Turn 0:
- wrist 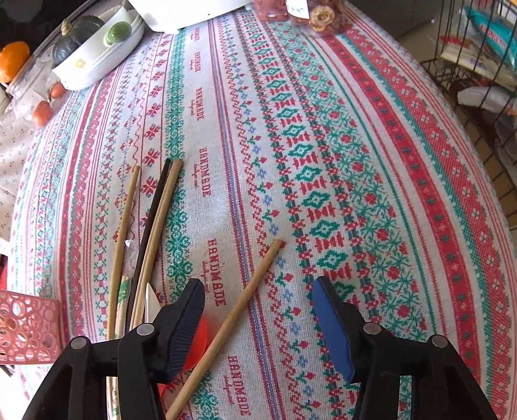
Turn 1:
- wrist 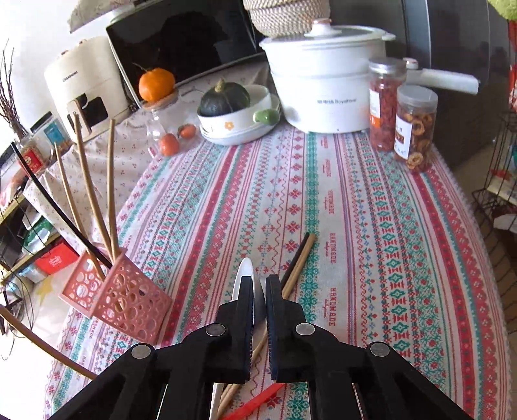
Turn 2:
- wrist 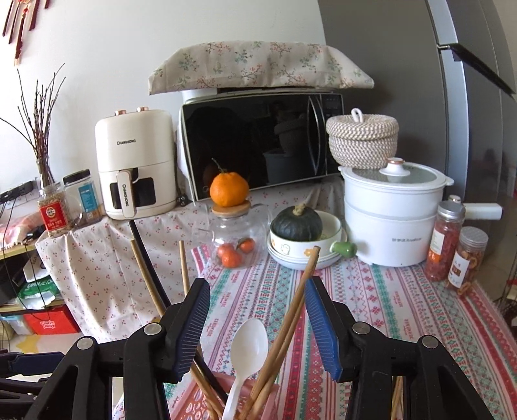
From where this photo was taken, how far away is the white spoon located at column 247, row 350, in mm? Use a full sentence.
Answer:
The white spoon located at column 247, row 350 has a depth from the camera of 182 mm.
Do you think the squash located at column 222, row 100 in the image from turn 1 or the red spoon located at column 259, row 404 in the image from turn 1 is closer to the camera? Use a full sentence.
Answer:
For the squash located at column 222, row 100 in the image from turn 1 versus the red spoon located at column 259, row 404 in the image from turn 1, closer to the camera is the red spoon.
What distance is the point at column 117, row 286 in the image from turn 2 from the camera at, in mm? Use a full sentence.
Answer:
Relative to the camera, the point at column 117, row 286 in the image from turn 2 sits at a depth of 600 mm.
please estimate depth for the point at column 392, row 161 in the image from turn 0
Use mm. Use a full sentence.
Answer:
As far as I can tell, the point at column 392, row 161 in the image from turn 0 is 130 mm from the camera.
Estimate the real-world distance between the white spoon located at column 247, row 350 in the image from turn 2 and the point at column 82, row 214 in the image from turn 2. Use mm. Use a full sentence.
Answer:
The real-world distance between the white spoon located at column 247, row 350 in the image from turn 2 and the point at column 82, row 214 in the image from turn 2 is approximately 638 mm.
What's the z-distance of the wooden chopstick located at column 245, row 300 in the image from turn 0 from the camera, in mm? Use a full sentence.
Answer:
As far as I can tell, the wooden chopstick located at column 245, row 300 in the image from turn 0 is 127 mm from the camera.
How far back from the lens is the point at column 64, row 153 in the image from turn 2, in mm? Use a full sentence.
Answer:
The point at column 64, row 153 in the image from turn 2 has a depth from the camera of 669 mm.
